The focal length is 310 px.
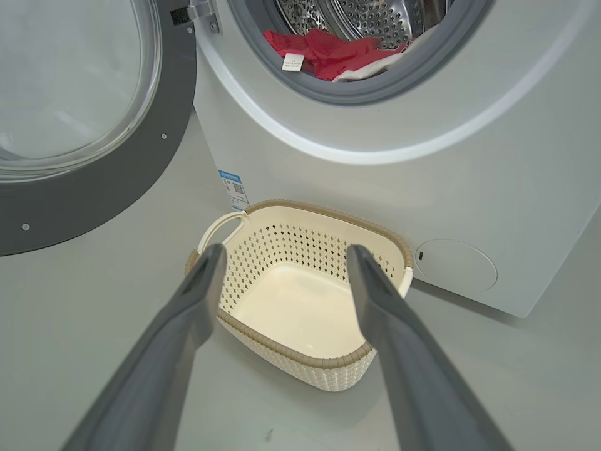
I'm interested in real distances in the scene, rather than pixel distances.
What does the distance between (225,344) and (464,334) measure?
1.076 feet

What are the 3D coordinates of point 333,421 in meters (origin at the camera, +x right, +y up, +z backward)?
(0.038, -0.228, -0.365)

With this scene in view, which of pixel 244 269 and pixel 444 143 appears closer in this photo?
pixel 444 143

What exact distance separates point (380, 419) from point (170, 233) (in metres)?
0.53

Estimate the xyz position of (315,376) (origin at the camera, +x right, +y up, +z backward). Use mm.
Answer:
(15, -164, -340)

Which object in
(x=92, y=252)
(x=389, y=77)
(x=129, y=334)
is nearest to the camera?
(x=389, y=77)

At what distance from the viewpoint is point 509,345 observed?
0.41m

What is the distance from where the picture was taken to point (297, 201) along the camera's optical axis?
0.52m

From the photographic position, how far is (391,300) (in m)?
0.08

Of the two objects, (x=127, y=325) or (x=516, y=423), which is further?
(x=127, y=325)

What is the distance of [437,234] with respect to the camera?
0.41 meters

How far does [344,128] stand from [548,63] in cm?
20.4

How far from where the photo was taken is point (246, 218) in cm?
47.9

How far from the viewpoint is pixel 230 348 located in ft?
1.46

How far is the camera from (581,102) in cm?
24.7

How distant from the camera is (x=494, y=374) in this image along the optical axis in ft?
1.28

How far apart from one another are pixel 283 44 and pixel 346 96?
11.7 cm
